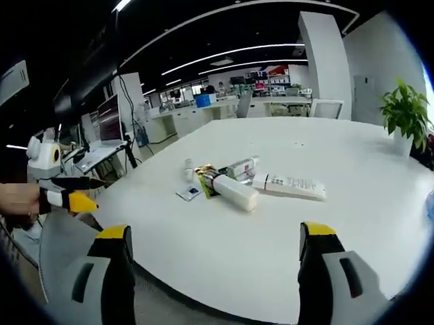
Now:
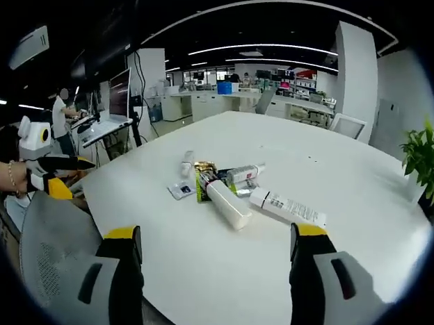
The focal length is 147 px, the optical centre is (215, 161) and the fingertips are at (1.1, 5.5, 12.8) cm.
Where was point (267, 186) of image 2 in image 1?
[265, 171]
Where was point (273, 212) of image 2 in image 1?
[276, 190]
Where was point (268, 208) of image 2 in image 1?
[270, 188]
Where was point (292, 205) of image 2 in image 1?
[291, 180]
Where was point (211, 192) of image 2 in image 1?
[218, 186]
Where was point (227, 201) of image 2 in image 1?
[234, 190]
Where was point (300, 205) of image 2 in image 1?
[298, 178]
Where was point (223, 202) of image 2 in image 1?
[231, 191]
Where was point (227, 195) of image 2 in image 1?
[233, 185]
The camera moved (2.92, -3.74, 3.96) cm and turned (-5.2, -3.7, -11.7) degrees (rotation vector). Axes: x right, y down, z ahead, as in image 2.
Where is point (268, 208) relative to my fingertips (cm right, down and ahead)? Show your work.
In image 1: (270, 188)
Lens distortion: too large to triangulate
Depth by eye: about 28.1 cm
Right of the camera: about 10.9 cm
Down from the camera: about 9.8 cm
From the fingertips = (right, down, depth) - fingertips = (10.9, 9.8, 28.1) - (1.1, 5.5, 12.8) = (9.8, 4.3, 15.3) cm
Between the fingers? no
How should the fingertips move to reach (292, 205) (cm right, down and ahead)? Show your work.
In image 1: (291, 180)
Lens distortion: too large to triangulate
Depth by eye: about 26.5 cm
Right of the camera: about 15.9 cm
Down from the camera: about 9.1 cm
From the fingertips = (right, down, depth) - fingertips = (15.9, 9.1, 26.5) - (1.1, 5.5, 12.8) = (14.8, 3.6, 13.7) cm
Between the fingers? no
